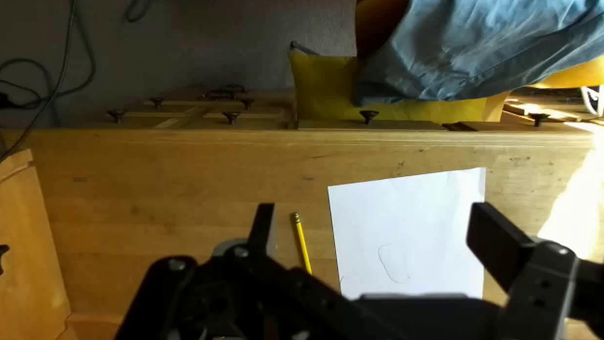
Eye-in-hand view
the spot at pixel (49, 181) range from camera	0.509 m
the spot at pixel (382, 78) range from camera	0.471 m
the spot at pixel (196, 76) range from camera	1.196 m
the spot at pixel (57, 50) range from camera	1.177 m
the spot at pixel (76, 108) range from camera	1.236 m
